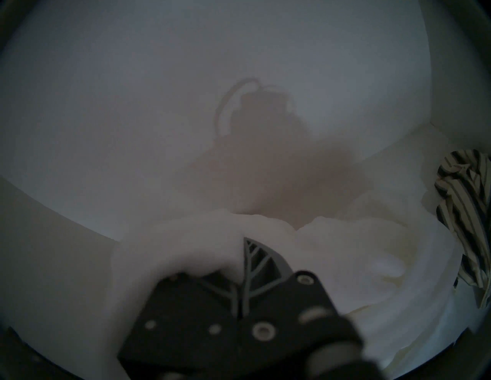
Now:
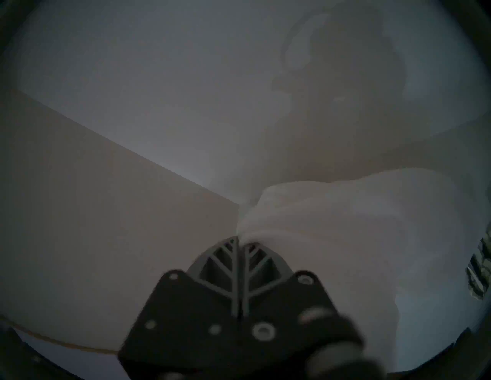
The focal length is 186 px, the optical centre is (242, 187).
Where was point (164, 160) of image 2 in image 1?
[70, 212]
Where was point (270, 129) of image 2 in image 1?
[178, 176]
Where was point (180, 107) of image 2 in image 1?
[79, 154]
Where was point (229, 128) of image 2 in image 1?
[133, 176]
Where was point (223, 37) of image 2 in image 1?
[114, 83]
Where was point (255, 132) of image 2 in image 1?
[162, 179]
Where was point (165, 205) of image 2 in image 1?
[70, 264]
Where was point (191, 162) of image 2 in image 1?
[98, 214]
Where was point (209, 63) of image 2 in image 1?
[103, 109]
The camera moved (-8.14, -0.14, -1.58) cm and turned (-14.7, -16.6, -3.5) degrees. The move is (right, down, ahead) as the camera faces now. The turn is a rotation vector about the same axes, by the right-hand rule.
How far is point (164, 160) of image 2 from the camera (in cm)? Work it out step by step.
Match in image 1: (70, 212)
Lens distortion: too large to triangulate
Depth by eye ≈ 55.7 cm
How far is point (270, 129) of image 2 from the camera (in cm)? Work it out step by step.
Match in image 1: (178, 176)
Lens distortion: small
With the camera's turn undone = (178, 176) rotated by (14.7, 16.6, 3.5) degrees = (235, 126)
Disparity in x = 235 - 270 = -35 px
Pixels from centre = 235 - 242 = -7 px
Depth = (focal length × move right - pixels from centre × move ahead) / disparity = (186 × (-8.14) - (-7) × (-1.58)) / (-35) = (-1514.04 - 11.06) / (-35) = -1525.1 / (-35) = 43.6 cm
